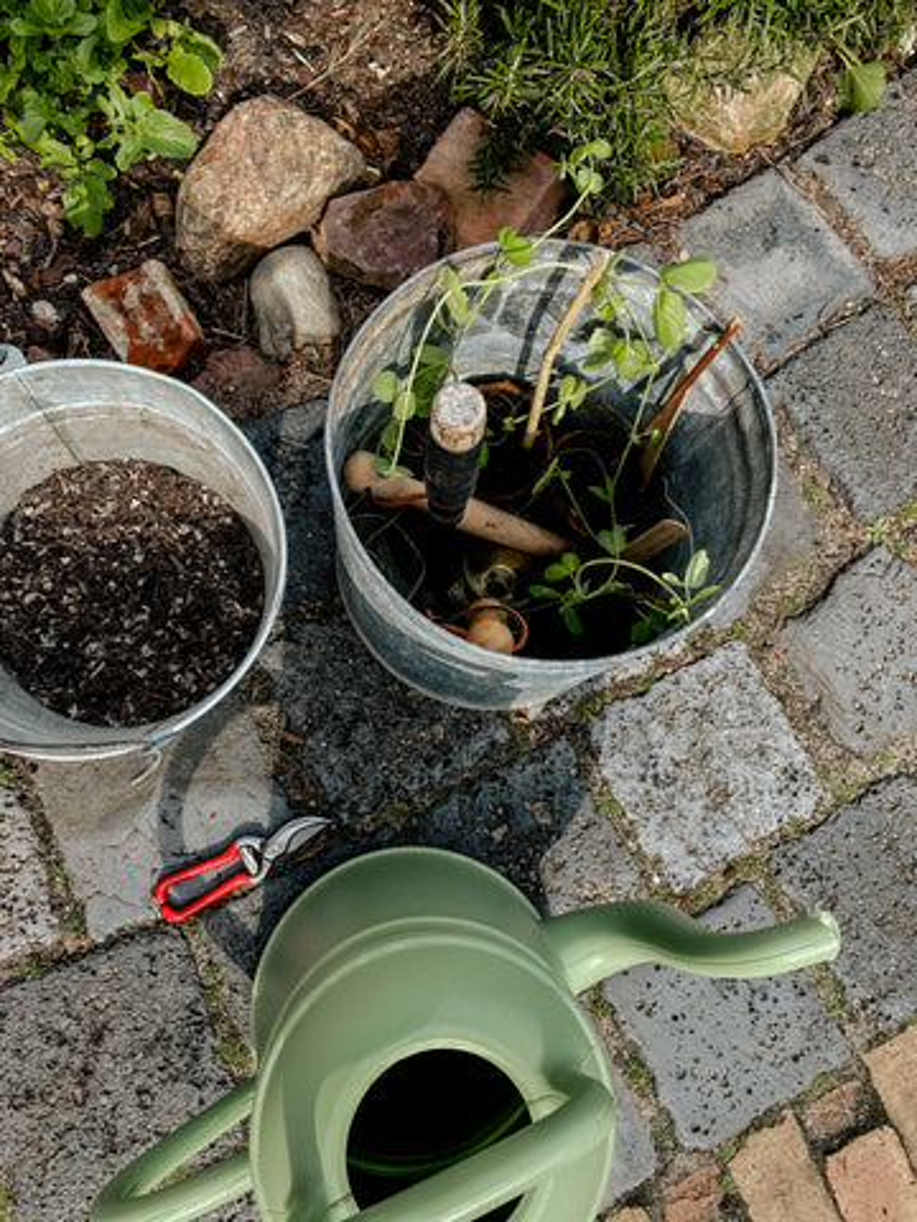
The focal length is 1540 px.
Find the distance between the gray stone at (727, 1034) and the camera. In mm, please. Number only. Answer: 1536
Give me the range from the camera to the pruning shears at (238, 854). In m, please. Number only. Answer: 1.471
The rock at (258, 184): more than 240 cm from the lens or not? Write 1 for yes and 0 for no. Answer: 0
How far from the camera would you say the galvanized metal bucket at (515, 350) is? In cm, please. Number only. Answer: 141.8
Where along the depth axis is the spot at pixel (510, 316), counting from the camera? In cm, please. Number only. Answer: 137.2
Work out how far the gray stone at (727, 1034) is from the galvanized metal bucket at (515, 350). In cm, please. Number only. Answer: 70.9
